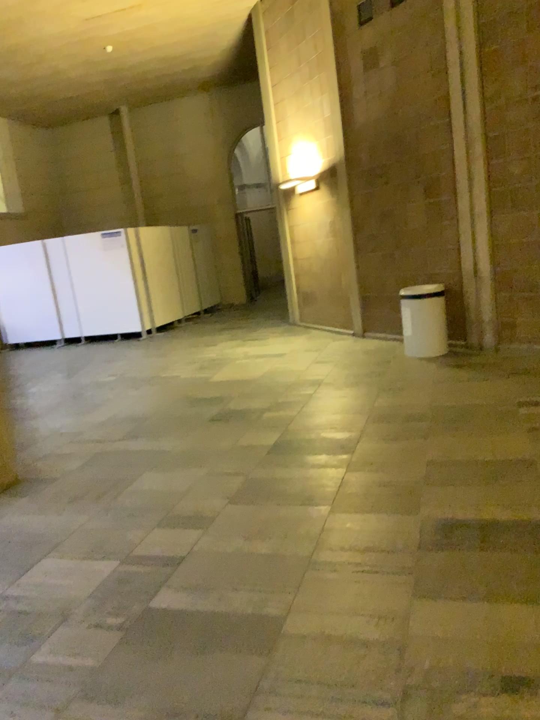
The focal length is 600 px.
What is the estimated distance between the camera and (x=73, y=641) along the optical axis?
2.29 metres

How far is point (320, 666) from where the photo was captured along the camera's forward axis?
1.99 meters

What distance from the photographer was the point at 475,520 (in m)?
2.81

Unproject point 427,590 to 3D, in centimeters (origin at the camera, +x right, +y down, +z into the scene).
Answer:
(61, 92, 231)

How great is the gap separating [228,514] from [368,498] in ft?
2.48

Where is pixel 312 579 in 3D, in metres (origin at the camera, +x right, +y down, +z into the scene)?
(0.18, 0.95, 2.50)

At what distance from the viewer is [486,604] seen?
7.17 feet

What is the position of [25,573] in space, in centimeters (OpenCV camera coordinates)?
(-115, 105, 285)

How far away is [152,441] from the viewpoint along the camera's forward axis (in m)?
4.60

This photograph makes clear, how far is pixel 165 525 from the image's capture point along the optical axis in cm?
317

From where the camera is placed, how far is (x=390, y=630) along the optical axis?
6.94 ft

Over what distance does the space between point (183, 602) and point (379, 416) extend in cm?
247

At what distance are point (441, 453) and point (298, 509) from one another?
1072 millimetres

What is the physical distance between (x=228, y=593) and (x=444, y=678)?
0.94m

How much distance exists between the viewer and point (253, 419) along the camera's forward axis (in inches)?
191

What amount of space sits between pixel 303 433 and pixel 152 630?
2.26m

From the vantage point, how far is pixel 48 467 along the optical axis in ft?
14.0

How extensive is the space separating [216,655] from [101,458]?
248 centimetres
